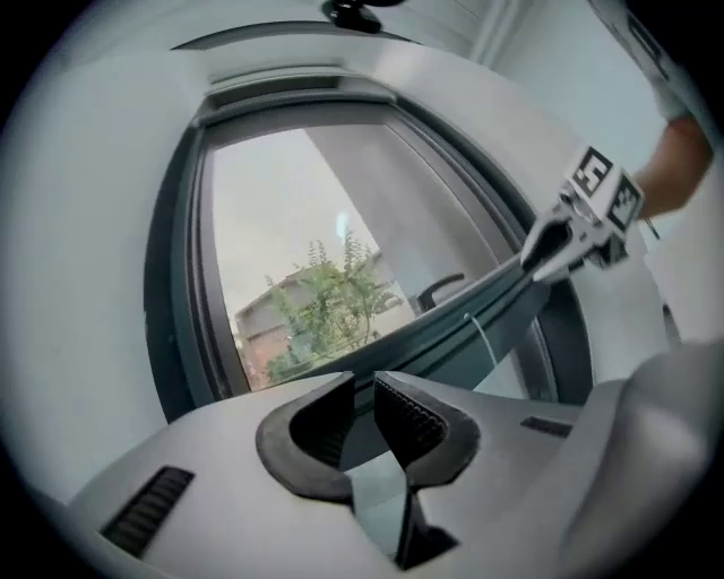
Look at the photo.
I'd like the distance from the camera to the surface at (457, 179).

The depth is 41.3 centimeters.

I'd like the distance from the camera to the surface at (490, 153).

The depth is 35.5 centimeters.

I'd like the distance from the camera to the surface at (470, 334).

The depth is 22.3 centimeters.

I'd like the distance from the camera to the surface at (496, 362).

The depth is 22.0 centimeters.

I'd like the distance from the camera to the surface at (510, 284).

The depth is 28.7 centimeters.

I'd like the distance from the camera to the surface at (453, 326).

The depth is 22.0 centimeters.

